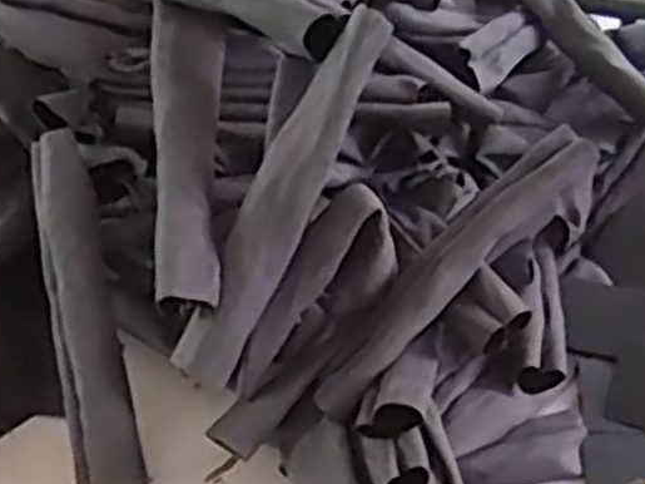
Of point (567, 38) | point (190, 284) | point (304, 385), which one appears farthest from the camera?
point (567, 38)

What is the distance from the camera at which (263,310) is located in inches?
18.38

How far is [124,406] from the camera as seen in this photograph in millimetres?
514

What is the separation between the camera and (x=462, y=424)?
506mm

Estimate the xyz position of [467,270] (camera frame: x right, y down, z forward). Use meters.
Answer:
(0.072, 0.014, 0.484)

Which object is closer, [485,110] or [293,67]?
[293,67]

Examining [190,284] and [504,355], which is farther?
[504,355]

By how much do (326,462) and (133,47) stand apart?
243mm

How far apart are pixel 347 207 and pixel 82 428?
0.18 m

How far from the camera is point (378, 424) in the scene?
0.46 metres

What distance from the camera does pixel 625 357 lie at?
539 mm

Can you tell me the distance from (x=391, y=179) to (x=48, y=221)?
192mm

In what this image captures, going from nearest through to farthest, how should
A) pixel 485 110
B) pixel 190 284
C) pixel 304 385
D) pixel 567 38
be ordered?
pixel 190 284 < pixel 304 385 < pixel 485 110 < pixel 567 38

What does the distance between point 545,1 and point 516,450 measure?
309 millimetres

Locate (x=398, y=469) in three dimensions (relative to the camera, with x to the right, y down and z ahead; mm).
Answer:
(35, 104, 451)

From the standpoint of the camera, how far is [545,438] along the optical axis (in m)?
0.51

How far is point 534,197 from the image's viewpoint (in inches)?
19.34

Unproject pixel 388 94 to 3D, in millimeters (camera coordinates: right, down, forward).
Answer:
(36, -80, 531)

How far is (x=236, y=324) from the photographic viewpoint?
464mm

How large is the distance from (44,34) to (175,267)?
0.17 meters

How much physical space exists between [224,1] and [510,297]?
0.20 meters

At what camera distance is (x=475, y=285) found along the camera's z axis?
1.645ft
